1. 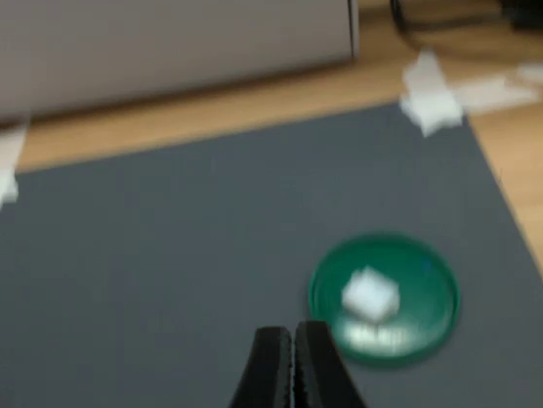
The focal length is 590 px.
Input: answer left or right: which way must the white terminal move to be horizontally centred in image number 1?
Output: left
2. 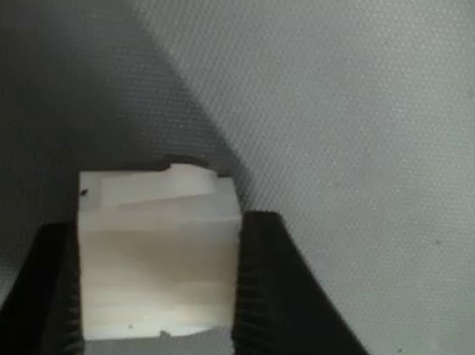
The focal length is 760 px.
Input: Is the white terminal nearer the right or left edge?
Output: left
